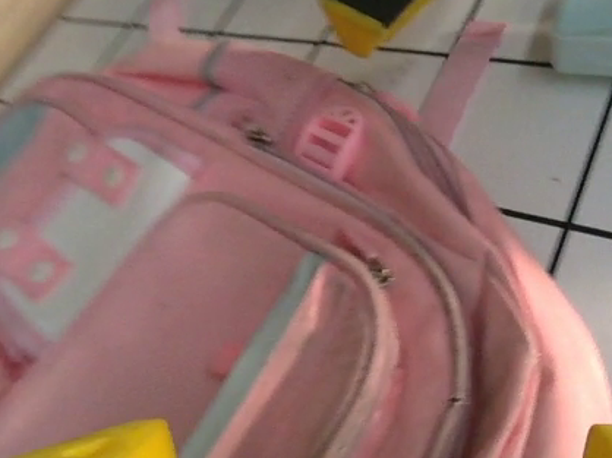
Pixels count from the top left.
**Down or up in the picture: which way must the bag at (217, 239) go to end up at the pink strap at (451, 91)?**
up

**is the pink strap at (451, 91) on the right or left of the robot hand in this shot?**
right

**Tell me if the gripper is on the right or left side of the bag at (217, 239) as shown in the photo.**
right

